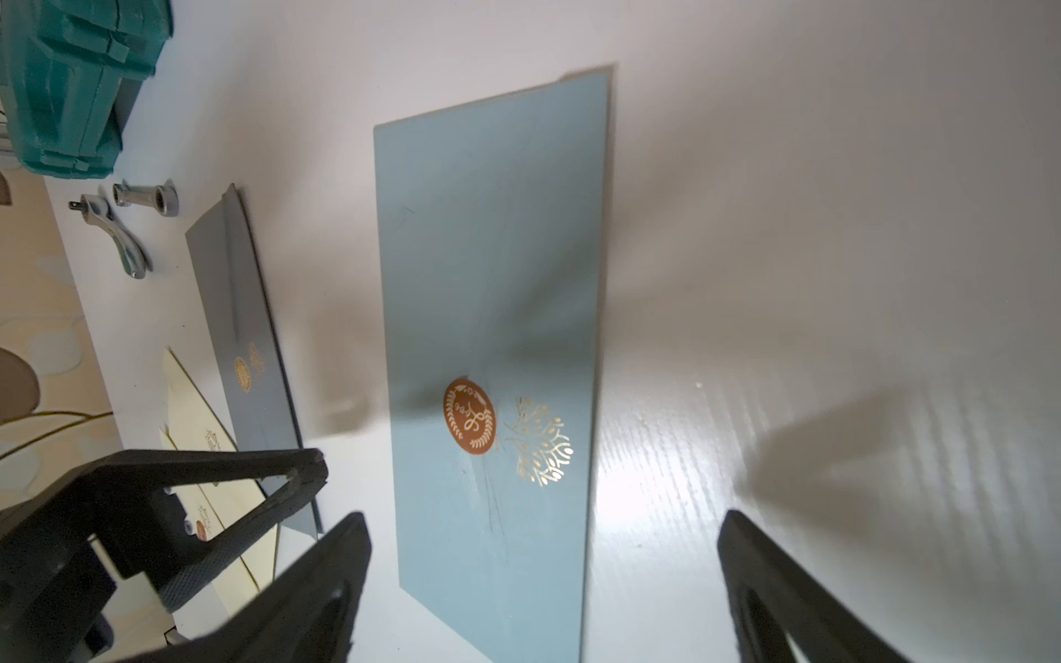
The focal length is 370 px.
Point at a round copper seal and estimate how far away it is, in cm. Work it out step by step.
Position in the image: (466, 406)
Endpoints: (452, 382), (487, 450)
Apparent size = √((487 - 452)² + (450 - 382)²) = 76 px
True size ≈ 3.0 cm
Distance = focal length × true size / apparent size = 370 × 3.0 / 76 = 14.6 cm
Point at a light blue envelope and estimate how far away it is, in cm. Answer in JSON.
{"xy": [488, 171], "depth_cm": 13.2}
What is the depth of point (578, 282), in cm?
12.2
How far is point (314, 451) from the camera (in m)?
0.19
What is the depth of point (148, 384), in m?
0.41
